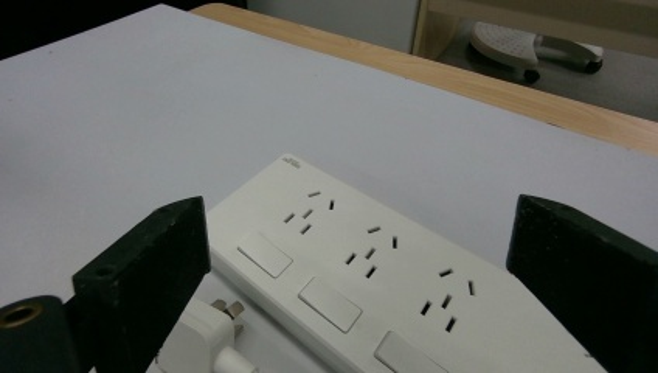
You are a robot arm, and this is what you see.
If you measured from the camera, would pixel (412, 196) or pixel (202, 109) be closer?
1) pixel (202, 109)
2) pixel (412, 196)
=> 2)
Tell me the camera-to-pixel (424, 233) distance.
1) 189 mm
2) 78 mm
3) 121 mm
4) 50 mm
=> 1)
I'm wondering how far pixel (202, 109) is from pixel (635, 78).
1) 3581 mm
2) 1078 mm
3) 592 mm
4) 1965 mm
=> 4)
